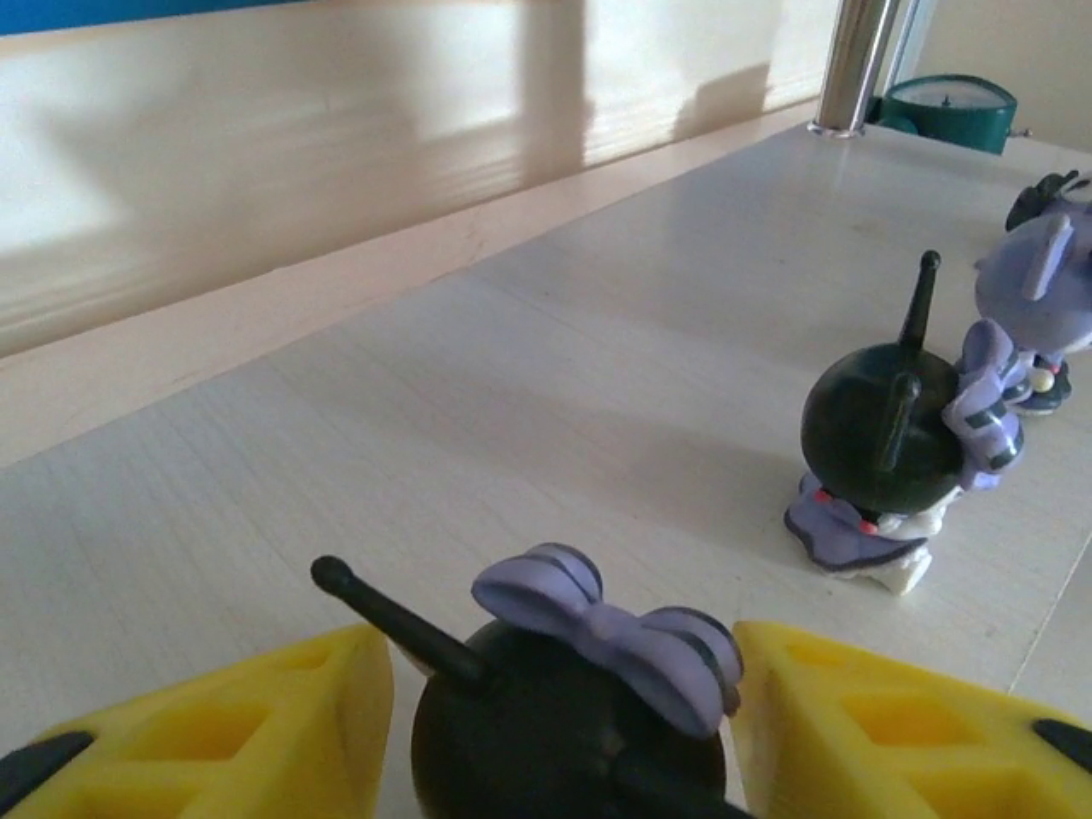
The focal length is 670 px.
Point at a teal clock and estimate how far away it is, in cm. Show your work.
Pixel: (949, 111)
Opposite edges: (888, 91), (1012, 122)
Apparent size = sqrt((1012 - 888)^2 + (122 - 91)^2) = 128 px
True size ≈ 8.3 cm
Distance = focal length * true size / apparent size = 670 * 8.3 / 128 = 43.4 cm
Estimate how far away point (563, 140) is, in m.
0.479
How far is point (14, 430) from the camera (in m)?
0.275
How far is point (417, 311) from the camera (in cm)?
22.6
